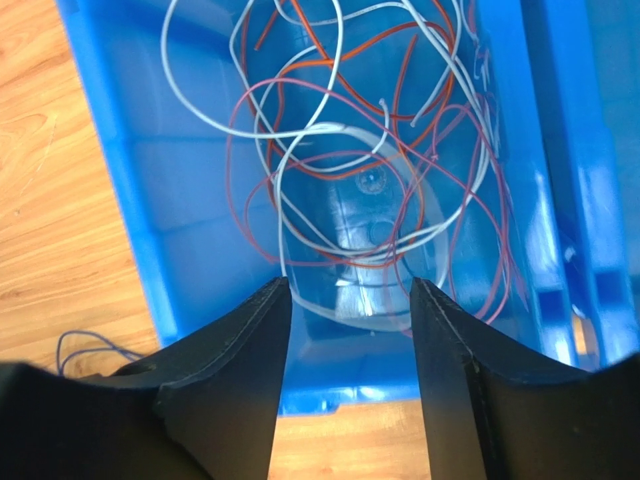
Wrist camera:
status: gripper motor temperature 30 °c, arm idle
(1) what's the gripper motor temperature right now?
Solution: the gripper motor is at 30 °c.
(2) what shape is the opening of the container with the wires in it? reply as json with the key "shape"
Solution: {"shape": "rectangular"}
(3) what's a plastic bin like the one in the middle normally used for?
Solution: storing and sorting small items
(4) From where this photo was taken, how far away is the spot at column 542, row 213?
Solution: about 12.2 cm
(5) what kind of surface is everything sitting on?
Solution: it's all sitting on a light brown wooden surface with visible grain.
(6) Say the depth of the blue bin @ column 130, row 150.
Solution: about 16.5 cm
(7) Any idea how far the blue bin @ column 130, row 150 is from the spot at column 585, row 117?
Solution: about 15.3 cm
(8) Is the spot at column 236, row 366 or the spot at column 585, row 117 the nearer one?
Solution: the spot at column 236, row 366
